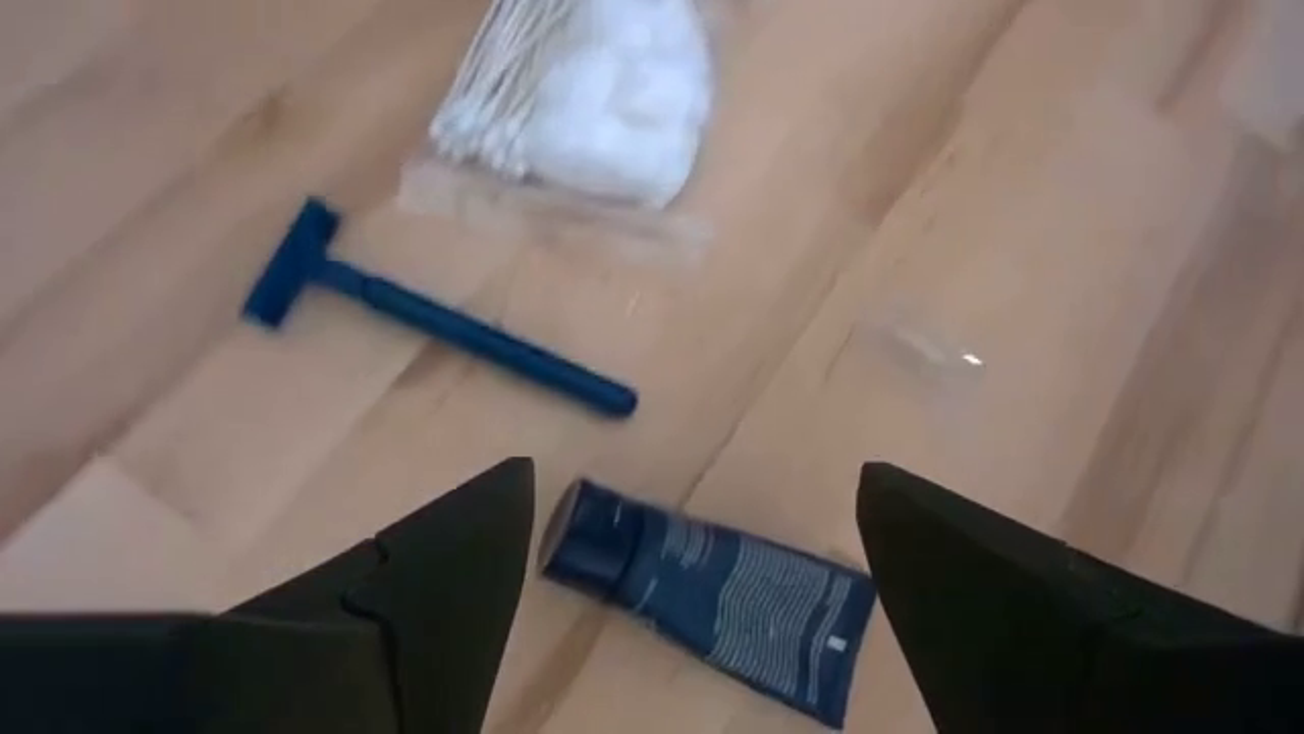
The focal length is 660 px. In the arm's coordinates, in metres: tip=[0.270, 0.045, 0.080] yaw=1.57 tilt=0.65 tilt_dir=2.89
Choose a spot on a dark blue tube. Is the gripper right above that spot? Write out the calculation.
Dark blue tube: at (714, 598)
Where the gripper would land: (638, 510)
Gap right in the image: about 0.022 m
Gap up in the image: about -0.023 m
Image right, in the arm's axes = (cos(yaw), sin(yaw)) = (cos(1.57), sin(1.57)) = (0.001, 1.000)
Image up, in the arm's axes = (-sin(yaw), cos(yaw)) = (-1.000, 0.001)
Move = gap right * image right + gap up * image up = 0.022 * (0.001, 1.000) + (-0.023) * (-1.000, 0.001) = (0.023, 0.022) m
Target = tip + move = (0.270, 0.045) + (0.023, 0.022) = (0.293, 0.067) m
Length of the move = sqrt(0.023^2 + 0.022^2) = 0.032 m
Lined up (within 0.02 m)? 0.032 >= 0.02, so no
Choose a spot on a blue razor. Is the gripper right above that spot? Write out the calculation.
Blue razor: at (439, 312)
Where the gripper would land: (638, 510)
Gap right in the image: about -0.056 m
Gap up in the image: about 0.055 m
Image right, in the arm's axes = (cos(yaw), sin(yaw)) = (cos(1.57), sin(1.57)) = (0.001, 1.000)
Image up, in the arm's axes = (-sin(yaw), cos(yaw)) = (-1.000, 0.001)
Move = gap right * image right + gap up * image up = -0.056 * (0.001, 1.000) + 0.055 * (-1.000, 0.001) = (-0.055, -0.056) m
Target = tip + move = (0.270, 0.045) + (-0.055, -0.056) = (0.215, -0.011) m
Length of the move = sqrt((-0.055)^2 + (-0.056)^2) = 0.078 m
Lined up (within 0.02 m)? 0.078 >= 0.02, so no
